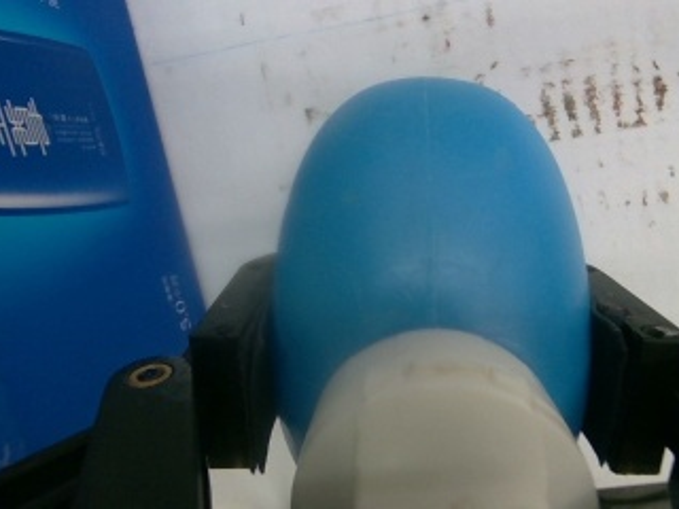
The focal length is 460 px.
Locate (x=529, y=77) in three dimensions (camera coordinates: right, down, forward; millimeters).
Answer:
(98, -91, 230)

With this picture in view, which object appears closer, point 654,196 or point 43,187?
point 43,187

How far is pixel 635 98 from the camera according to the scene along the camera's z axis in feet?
0.743

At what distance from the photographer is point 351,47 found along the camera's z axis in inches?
9.34

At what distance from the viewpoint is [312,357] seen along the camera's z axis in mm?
77

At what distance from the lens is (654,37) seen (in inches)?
8.60

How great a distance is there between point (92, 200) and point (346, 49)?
0.463 ft

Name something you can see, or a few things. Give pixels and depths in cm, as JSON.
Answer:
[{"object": "box", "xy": [22, 264], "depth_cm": 15.7}, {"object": "bottle", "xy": [427, 213], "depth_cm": 7.5}]

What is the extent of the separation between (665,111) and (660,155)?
0.023 meters

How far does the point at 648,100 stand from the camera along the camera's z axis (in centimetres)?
22.6

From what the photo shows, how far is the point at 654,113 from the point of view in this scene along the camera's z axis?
22.7 cm

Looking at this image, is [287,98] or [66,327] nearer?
[66,327]

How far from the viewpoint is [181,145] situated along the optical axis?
26.0 cm

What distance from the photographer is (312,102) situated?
0.808 ft

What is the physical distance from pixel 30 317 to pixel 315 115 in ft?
0.520

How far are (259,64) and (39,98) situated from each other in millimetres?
107

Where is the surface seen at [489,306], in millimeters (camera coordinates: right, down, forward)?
(24, 8, 71)

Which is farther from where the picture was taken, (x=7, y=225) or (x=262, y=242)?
(x=262, y=242)
